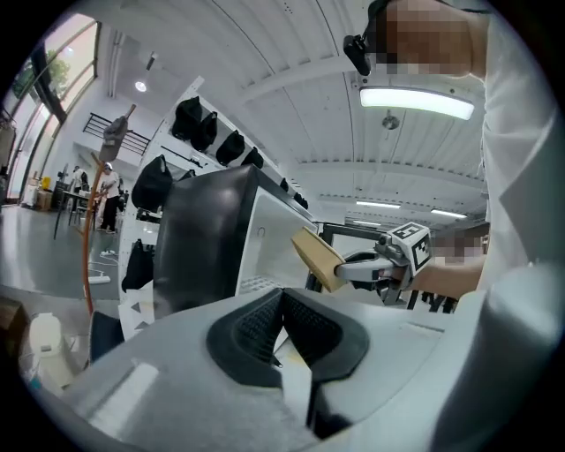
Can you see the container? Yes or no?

yes

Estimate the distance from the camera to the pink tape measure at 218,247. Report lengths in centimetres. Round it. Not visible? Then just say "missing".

missing

